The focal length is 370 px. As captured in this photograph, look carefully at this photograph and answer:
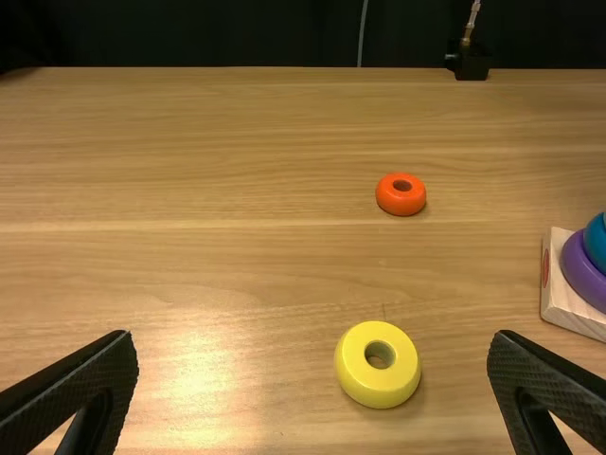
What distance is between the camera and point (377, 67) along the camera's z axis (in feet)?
1.867

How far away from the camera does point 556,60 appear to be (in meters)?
0.604

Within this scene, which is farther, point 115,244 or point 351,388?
point 115,244

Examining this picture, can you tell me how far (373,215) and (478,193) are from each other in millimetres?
108

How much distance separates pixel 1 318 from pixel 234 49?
18.88 inches

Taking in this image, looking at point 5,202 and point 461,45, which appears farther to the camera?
point 461,45

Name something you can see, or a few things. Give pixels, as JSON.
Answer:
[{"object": "yellow ring", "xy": [377, 364]}]

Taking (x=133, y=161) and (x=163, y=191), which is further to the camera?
(x=133, y=161)

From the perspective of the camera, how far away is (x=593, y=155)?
1.304ft

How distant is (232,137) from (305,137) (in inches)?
3.19

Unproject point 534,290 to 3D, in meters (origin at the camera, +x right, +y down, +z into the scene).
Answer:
(0.164, 0.047, 0.264)

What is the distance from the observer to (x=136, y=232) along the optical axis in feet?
0.987

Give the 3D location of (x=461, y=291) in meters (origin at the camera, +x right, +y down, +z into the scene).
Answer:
(0.111, 0.047, 0.263)

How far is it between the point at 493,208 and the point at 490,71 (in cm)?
34.9

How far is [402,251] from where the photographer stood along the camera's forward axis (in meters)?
0.290

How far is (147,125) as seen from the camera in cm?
43.1

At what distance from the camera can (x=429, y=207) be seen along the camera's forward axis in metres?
0.330

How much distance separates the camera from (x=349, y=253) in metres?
0.288
